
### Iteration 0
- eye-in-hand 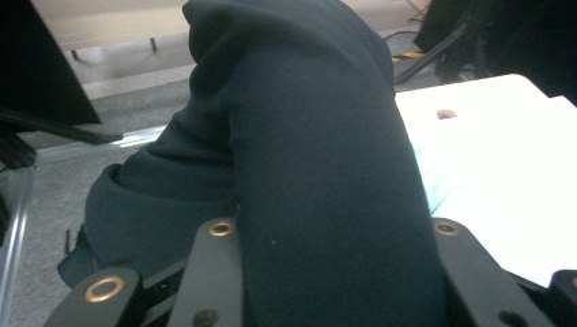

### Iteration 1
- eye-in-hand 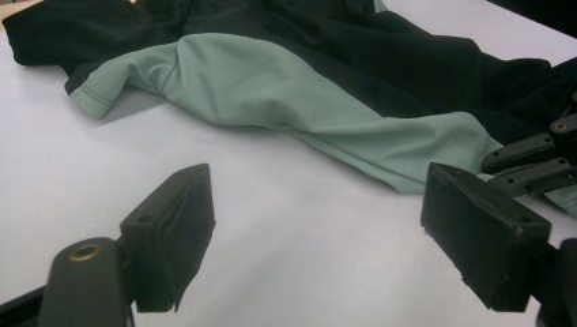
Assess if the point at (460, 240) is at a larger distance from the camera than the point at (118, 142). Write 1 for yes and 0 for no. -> 0
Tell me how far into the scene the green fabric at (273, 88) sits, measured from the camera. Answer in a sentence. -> In this image, the depth of the green fabric at (273, 88) is roughly 192 millimetres.
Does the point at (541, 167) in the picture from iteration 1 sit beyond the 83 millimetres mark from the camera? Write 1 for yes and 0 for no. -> 1
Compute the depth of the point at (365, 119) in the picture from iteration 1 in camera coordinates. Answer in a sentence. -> Looking through the camera, the point at (365, 119) in the picture from iteration 1 is about 200 millimetres away.
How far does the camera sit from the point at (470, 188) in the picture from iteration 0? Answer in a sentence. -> Seen from the camera, the point at (470, 188) in the picture from iteration 0 lies at a depth of 468 millimetres.
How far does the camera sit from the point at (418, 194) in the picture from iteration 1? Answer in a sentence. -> The point at (418, 194) in the picture from iteration 1 sits 196 millimetres from the camera.
